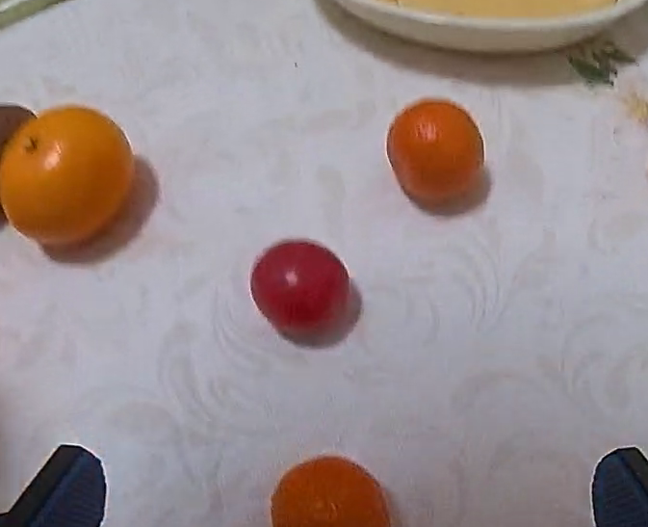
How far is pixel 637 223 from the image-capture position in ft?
0.68

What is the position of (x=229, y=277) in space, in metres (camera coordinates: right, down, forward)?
(-0.035, 0.005, 0.219)

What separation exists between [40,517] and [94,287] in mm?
156

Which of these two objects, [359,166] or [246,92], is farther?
[246,92]

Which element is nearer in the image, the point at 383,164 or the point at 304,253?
the point at 304,253

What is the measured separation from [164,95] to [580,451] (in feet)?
0.79

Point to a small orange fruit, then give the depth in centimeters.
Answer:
[331,518], 14.4 centimeters

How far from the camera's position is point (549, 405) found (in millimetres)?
179

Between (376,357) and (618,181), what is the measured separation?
124 millimetres

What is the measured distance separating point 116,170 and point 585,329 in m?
0.18

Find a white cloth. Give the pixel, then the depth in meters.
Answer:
(199,94), 0.274 meters

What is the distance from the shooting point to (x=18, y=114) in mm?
251

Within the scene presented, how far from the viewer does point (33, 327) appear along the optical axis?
221 millimetres

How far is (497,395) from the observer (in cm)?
18.3

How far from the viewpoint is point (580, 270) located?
7.95 inches

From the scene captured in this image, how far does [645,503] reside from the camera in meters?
0.08

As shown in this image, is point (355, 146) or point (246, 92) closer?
point (355, 146)

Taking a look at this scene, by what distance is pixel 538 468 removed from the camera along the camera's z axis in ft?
0.55

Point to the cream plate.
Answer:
(623, 3)

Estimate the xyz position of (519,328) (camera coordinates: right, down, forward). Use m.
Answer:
(0.067, 0.022, 0.194)
